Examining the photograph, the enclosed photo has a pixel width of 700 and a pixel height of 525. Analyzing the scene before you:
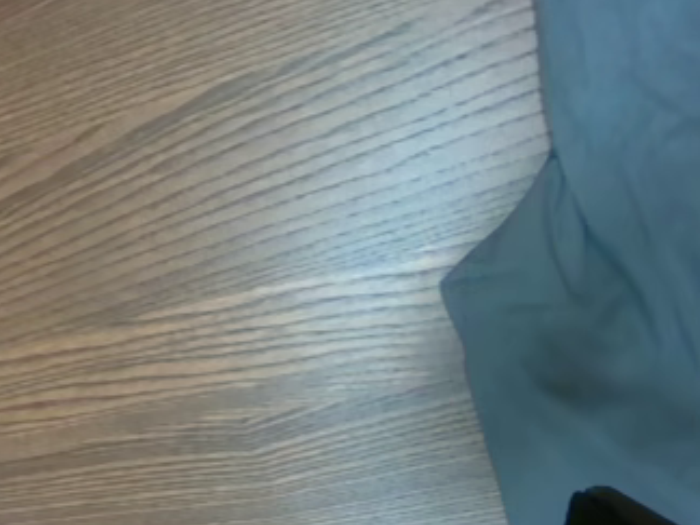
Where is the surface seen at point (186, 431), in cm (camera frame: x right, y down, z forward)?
(-9.9, 10.2, 41.6)

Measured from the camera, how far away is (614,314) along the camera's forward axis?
0.356 m

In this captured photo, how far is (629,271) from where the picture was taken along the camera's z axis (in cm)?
34.4

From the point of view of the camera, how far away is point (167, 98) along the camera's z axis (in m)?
0.403

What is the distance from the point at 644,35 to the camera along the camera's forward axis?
0.323m

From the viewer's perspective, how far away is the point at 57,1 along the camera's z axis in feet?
1.346

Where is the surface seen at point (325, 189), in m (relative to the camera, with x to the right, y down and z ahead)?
(-0.015, -0.041, 0.392)

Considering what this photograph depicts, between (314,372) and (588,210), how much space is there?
0.550ft

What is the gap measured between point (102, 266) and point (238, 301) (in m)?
0.090

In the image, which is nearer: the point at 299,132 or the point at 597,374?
the point at 597,374

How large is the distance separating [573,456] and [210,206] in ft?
0.768

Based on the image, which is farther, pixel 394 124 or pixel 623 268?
pixel 394 124

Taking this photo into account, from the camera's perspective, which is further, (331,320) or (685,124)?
(331,320)

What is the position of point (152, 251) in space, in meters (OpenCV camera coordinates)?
(-0.119, -0.006, 0.411)

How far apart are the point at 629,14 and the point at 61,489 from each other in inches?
16.38

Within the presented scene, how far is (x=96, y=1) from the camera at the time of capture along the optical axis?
0.406 meters

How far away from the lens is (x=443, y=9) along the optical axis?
1.227 ft

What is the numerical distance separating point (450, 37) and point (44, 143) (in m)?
0.250

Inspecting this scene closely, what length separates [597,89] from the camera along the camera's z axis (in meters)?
0.332

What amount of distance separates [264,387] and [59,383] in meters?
0.137

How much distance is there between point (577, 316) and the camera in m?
0.355

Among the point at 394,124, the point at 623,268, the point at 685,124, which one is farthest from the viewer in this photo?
the point at 394,124

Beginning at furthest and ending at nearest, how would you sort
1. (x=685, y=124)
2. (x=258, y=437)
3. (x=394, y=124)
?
(x=258, y=437) > (x=394, y=124) > (x=685, y=124)
